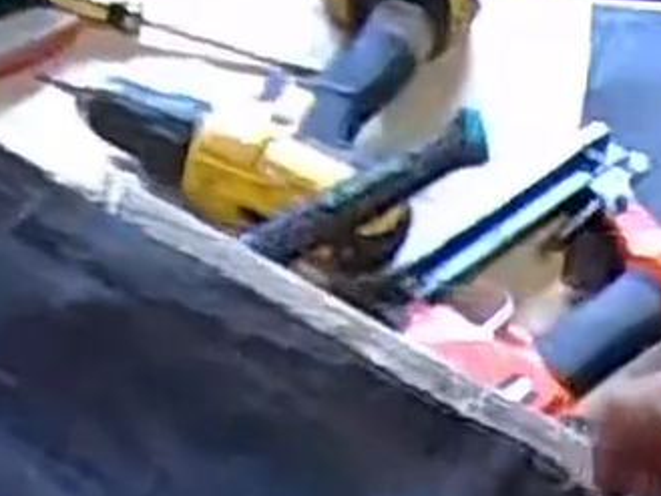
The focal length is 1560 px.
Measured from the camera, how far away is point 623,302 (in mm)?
820

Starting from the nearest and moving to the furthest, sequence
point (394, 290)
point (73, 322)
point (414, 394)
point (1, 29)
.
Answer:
point (73, 322) < point (414, 394) < point (394, 290) < point (1, 29)

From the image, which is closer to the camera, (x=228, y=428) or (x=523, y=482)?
(x=228, y=428)

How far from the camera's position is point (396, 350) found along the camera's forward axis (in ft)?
1.96

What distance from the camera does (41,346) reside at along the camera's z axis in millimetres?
488

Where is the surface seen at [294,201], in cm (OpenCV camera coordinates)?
(-2.0, -2.5, 85.7)

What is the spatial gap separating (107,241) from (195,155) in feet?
1.11

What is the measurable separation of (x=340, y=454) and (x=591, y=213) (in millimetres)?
342

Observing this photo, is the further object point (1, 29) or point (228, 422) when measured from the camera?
point (1, 29)

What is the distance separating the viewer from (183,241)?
1.793 ft

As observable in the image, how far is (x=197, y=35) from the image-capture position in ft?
3.16

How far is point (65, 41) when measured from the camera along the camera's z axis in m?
0.95

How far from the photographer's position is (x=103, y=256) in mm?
515

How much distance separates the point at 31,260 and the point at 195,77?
0.46 metres

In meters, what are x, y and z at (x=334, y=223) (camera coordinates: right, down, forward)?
(0.002, -0.013, 0.830)

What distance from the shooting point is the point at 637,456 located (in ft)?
2.03

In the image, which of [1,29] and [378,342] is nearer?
[378,342]

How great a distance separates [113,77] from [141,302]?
42.6 cm

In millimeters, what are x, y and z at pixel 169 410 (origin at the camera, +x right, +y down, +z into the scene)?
(-54, 55, 520)

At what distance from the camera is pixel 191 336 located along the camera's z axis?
21.01 inches

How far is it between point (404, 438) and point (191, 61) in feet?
1.40

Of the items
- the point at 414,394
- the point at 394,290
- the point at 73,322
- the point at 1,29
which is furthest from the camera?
the point at 1,29

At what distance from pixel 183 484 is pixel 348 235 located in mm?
340
